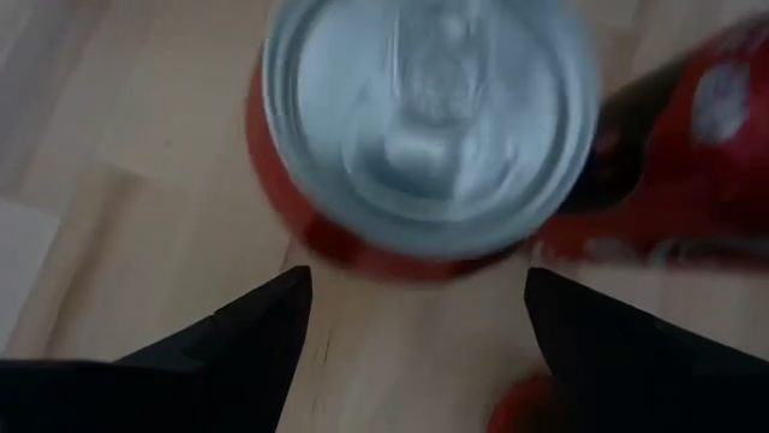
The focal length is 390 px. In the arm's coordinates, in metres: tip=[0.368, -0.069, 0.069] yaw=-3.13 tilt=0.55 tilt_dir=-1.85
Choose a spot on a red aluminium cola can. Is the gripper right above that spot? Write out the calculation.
Red aluminium cola can: at (666, 206)
Where the gripper would land: (383, 289)
Error right in the image ≈ 0.058 m
Error up in the image ≈ 0.020 m
Image right, in the arm's axes = (cos(yaw), sin(yaw)) = (cos(-3.13), sin(-3.13)) = (-1.000, -0.012)
Image up, in the arm's axes = (-sin(yaw), cos(yaw)) = (0.012, -1.000)
Move = error right * image right + error up * image up = 0.058 * (-1.000, -0.012) + 0.020 * (0.012, -1.000) = (-0.058, -0.021) m
New position = tip + move = (0.368, -0.069) + (-0.058, -0.021) = (0.310, -0.090) m
Length of the move = sqrt((-0.058)^2 + (-0.021)^2) = 0.062 m
Lined up (within 0.02 m)? 0.062 >= 0.02, so no
